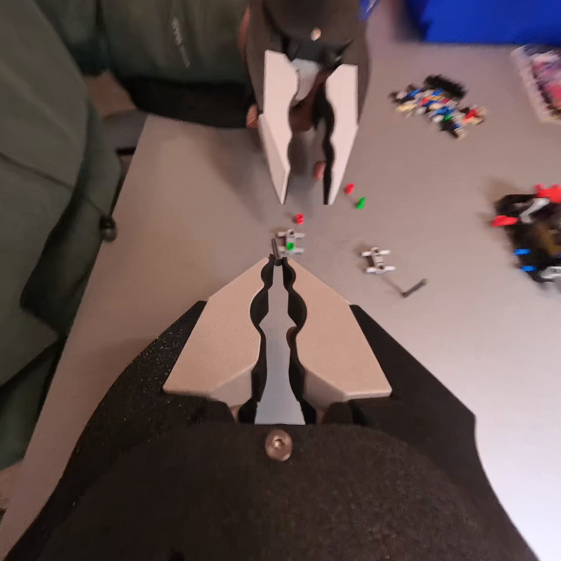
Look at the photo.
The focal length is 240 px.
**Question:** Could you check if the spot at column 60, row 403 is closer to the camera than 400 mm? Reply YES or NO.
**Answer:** YES

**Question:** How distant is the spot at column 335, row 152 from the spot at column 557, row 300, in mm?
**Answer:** Best guess: 223 mm.

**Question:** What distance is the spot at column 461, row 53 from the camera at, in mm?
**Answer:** I'd estimate 351 mm.

